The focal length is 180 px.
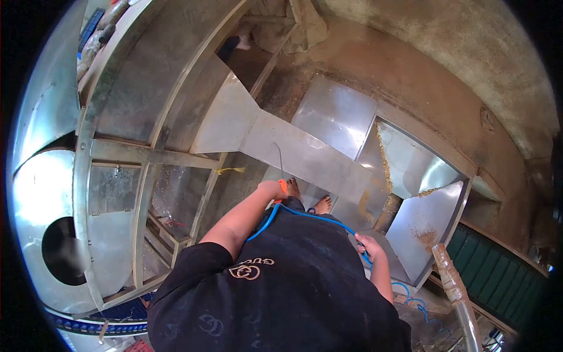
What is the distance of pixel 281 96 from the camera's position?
4.563ft

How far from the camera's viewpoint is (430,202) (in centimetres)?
130.8

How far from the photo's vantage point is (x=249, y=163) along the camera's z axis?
4.734 feet

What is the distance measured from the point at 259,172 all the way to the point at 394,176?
1187 mm

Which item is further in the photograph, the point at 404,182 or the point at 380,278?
the point at 404,182

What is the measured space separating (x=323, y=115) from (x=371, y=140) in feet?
1.526

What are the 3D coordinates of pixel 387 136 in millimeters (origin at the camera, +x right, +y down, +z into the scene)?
(821, -343, 1326)

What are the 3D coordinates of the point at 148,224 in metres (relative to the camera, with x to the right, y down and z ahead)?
(-1.158, 0.388, 1.110)

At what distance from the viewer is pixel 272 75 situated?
4.598 feet

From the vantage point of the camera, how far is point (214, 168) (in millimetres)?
1064

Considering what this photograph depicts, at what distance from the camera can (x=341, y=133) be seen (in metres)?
1.292

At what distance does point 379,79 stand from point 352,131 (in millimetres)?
548

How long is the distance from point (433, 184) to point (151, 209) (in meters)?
2.492

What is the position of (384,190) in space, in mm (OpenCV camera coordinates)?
(868, 120, 1492)

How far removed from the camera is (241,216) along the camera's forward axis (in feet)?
1.397

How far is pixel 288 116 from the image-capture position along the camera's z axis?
1.356 metres

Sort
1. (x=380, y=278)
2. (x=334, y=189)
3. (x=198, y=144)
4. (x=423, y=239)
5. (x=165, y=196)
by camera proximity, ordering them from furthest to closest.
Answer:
(x=165, y=196)
(x=423, y=239)
(x=334, y=189)
(x=198, y=144)
(x=380, y=278)

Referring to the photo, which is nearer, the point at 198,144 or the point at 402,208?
the point at 198,144

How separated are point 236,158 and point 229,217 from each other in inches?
45.25

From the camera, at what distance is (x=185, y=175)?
1.514 metres

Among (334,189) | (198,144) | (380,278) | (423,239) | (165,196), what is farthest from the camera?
(165,196)

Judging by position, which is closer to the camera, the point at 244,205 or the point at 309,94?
the point at 244,205

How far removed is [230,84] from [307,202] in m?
0.954
